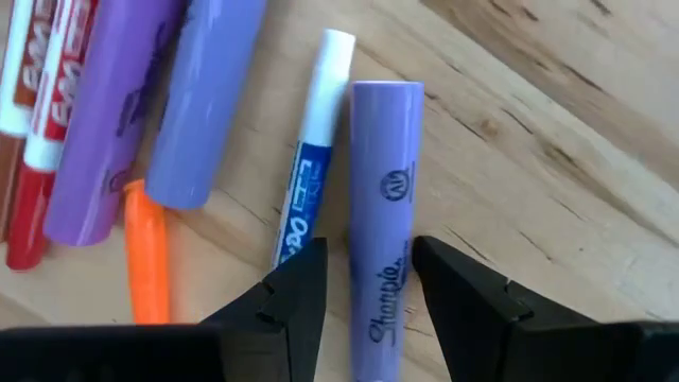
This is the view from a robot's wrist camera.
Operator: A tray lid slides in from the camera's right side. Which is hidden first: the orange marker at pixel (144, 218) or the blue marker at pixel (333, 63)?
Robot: The blue marker.
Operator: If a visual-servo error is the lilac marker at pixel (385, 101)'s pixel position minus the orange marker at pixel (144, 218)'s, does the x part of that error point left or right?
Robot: Right.
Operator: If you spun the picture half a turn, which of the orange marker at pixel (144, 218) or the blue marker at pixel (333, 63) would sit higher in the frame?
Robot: The orange marker.
